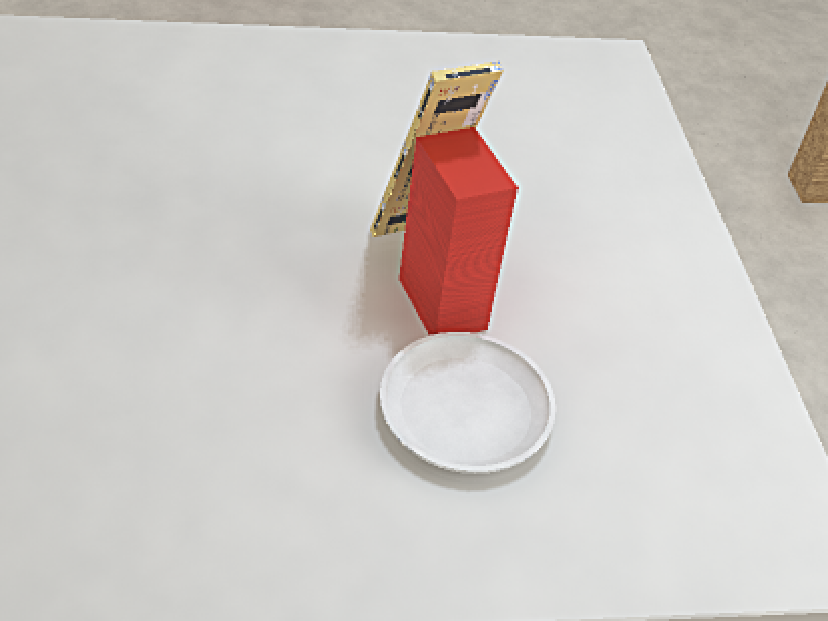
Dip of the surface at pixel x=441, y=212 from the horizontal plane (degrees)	90°
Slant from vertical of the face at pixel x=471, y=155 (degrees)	90°
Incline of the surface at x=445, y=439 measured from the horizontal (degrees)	0°
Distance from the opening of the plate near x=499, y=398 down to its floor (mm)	14 millimeters
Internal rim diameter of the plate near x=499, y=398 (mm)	138 millimeters
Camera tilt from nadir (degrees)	44°
